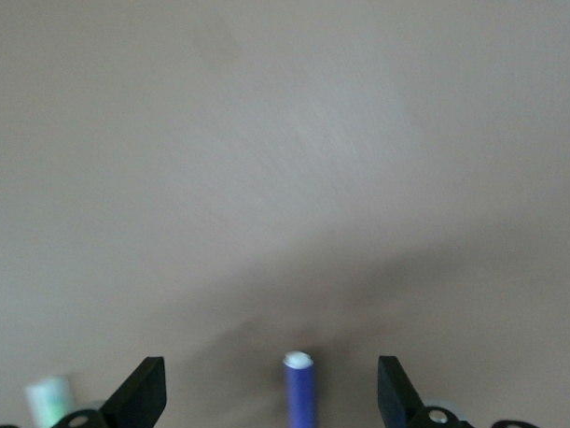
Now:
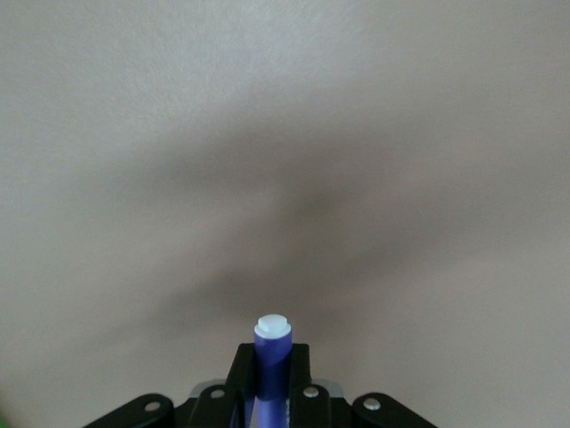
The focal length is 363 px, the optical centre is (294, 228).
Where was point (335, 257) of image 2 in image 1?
[421, 351]
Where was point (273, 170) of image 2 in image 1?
[365, 272]
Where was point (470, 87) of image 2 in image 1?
[527, 202]
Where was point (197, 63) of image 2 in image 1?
[308, 191]
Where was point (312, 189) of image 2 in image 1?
[397, 287]
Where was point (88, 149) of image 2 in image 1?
[221, 255]
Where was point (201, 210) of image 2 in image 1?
[304, 305]
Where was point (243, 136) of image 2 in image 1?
[341, 245]
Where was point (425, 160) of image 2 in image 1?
[496, 262]
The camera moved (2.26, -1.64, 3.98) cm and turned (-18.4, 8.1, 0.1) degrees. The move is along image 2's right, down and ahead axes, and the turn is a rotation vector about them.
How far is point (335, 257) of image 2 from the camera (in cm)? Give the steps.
Match in image 1: (421, 351)
Lens distortion: small
Corrected for the turn = (421, 351) rotated by (18.4, -8.1, -0.1) degrees = (361, 228)
Parallax in y = 228 - 257 = -29 px
Pixels from centre = 228 - 228 = 0 px
Depth = (focal length · move down - pixels from centre · move ahead) / parallax = (363 · (-1.64) - 0 · 3.98) / (-29) = (-595.32 - 0) / (-29) = -595.32 / (-29) = 20.5 cm
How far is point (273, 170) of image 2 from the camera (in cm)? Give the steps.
Match in image 1: (365, 272)
Lens distortion: small
Corrected for the turn = (365, 272) rotated by (18.4, -8.1, -0.1) degrees = (313, 154)
Parallax in x = 313 - 273 = 40 px
Pixels from centre = 313 - 294 = 19 px
Depth = (focal length · move right - pixels from centre · move ahead) / parallax = (363 · 2.26 - 19 · 3.98) / 40 = (820.38 - 75.62) / 40 = 744.76 / 40 = 18.6 cm
